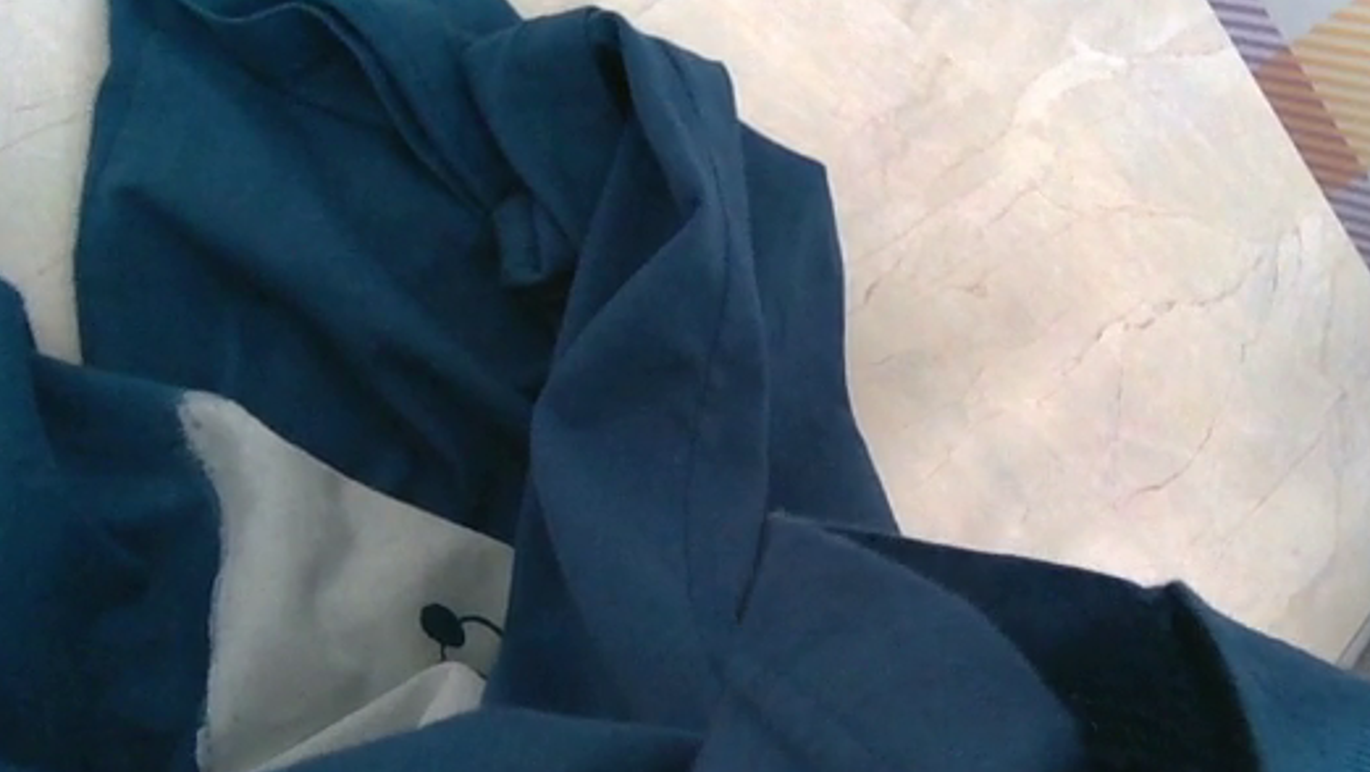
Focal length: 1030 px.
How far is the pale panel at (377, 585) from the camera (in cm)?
23.8
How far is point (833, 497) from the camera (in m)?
0.324
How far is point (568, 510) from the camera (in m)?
0.251
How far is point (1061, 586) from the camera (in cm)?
11.1
